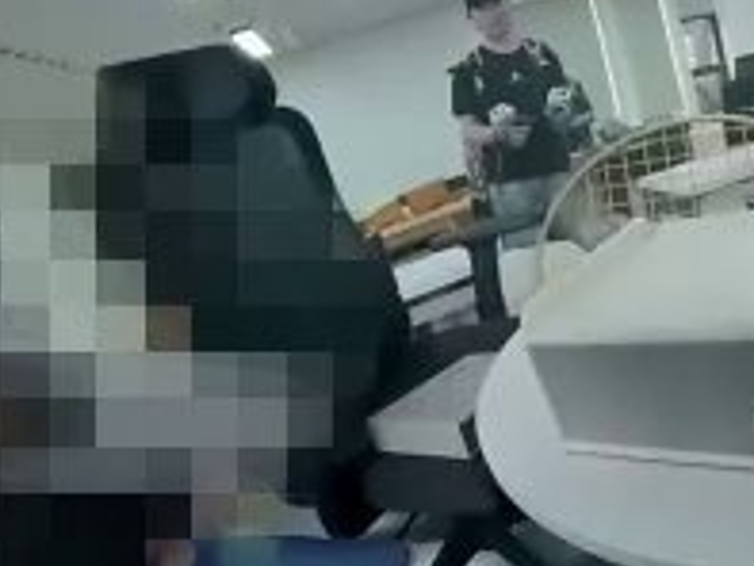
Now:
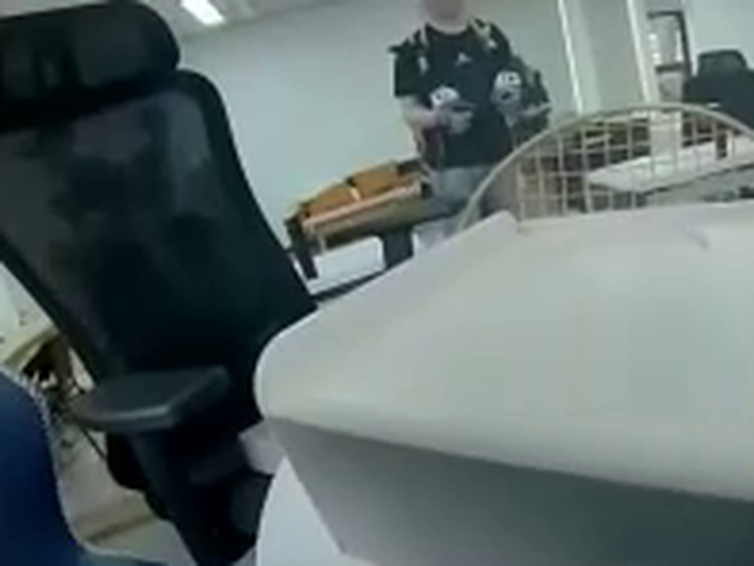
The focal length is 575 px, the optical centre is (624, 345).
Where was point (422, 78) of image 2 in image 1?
[479, 97]
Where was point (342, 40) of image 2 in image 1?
[386, 64]
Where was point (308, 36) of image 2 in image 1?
[353, 62]
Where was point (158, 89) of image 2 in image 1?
[258, 125]
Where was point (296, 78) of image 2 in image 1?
[352, 104]
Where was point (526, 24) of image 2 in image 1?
[567, 38]
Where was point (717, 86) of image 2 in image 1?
out of view
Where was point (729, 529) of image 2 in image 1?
out of view
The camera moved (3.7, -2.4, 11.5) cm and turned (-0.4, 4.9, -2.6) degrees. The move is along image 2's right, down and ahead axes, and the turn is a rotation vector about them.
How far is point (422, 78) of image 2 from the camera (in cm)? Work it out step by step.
Same point in image 1: (479, 97)
Lens distortion: too large to triangulate
Depth ≈ 209.8 cm
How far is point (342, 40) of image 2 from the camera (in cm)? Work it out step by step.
Same point in image 1: (386, 64)
Lens distortion: too large to triangulate
Depth ≈ 490.1 cm
